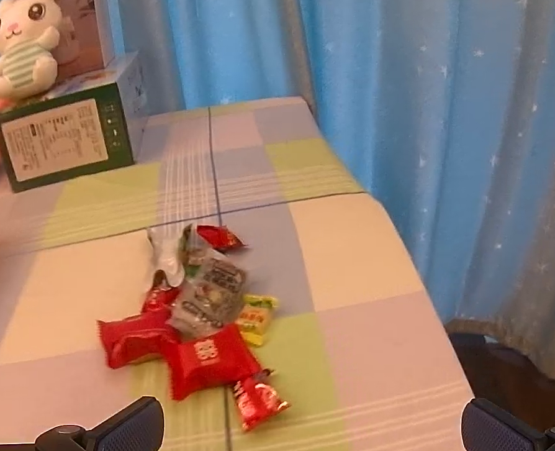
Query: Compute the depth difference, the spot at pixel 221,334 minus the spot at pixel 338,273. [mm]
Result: -84
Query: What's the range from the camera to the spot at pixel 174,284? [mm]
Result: 396
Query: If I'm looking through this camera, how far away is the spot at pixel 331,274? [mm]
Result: 418
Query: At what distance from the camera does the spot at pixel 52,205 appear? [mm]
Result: 588
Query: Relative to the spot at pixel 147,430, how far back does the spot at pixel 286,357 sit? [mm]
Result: 236
